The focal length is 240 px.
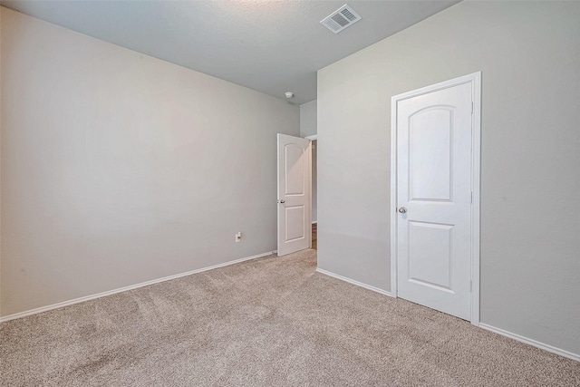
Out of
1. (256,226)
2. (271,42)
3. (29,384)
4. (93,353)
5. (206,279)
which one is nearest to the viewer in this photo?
(29,384)

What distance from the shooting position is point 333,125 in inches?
118

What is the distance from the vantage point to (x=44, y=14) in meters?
2.10

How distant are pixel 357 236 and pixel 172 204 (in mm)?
2326

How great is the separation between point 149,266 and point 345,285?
2346mm

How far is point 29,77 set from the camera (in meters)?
2.12

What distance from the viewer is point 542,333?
5.45ft

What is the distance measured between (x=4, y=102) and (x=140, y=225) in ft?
5.00

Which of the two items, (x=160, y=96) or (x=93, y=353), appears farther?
(x=160, y=96)

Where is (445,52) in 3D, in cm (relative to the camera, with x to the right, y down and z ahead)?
(137, -125, 208)

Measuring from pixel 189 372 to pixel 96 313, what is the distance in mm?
1372

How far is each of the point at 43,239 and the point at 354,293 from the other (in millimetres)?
3100

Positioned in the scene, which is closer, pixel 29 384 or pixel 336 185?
pixel 29 384

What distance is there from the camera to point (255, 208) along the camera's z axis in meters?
3.87

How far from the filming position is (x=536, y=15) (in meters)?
1.65

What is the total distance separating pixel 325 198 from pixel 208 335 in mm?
1979

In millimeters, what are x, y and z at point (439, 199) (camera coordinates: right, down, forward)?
(1367, 58, 2146)

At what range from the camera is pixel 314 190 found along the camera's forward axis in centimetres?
712

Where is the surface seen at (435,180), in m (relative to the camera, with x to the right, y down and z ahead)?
(1.34, -0.12, 2.17)

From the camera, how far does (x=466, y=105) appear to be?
1967mm

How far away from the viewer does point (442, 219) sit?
2.13 metres

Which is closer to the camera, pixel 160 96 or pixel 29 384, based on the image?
pixel 29 384

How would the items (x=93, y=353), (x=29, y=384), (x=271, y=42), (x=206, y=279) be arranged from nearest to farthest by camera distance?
(x=29, y=384), (x=93, y=353), (x=271, y=42), (x=206, y=279)
